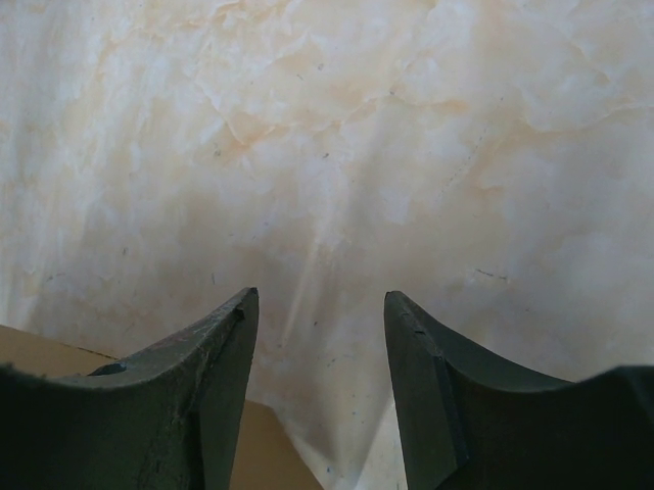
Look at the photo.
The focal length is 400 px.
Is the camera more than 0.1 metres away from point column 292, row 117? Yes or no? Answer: Yes.
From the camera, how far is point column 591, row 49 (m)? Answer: 0.153 metres.
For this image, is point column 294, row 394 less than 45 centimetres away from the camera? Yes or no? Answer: Yes.
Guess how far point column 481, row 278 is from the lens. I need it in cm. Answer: 17.1 centimetres.
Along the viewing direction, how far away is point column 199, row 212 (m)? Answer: 0.271 metres.
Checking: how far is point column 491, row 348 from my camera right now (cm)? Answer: 16.7 centimetres.
